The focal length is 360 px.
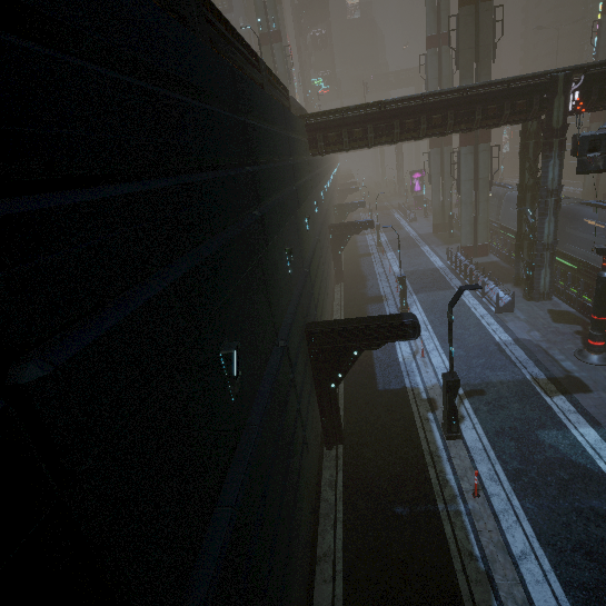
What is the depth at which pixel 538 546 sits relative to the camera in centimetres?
913

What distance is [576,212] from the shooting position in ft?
74.8

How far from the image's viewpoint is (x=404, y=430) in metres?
13.5

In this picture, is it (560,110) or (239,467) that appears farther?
(560,110)

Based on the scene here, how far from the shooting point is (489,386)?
14.9 meters

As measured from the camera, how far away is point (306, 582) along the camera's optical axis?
29.8ft

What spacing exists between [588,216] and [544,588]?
23.1m

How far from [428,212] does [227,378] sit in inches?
2077

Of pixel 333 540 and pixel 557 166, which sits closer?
pixel 333 540

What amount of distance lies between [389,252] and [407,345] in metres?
18.5

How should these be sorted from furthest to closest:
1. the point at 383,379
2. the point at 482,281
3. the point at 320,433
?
1. the point at 482,281
2. the point at 383,379
3. the point at 320,433

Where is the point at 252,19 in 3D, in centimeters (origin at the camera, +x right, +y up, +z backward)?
(-783, 4470, -5472)

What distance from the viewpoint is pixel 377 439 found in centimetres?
1330

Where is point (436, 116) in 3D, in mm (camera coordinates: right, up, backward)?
(6778, 9483, -17576)

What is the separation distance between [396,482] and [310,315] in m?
6.17

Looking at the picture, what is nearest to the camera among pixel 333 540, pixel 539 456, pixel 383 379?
pixel 333 540

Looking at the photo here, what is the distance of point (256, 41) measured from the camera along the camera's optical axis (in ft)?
183

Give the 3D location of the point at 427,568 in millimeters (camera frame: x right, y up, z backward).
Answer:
(3146, -6672, -9121)

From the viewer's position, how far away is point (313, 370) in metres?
12.0

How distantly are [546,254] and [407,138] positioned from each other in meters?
10.5

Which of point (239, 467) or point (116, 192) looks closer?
point (116, 192)

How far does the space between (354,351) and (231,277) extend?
721 centimetres

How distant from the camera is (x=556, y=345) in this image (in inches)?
662
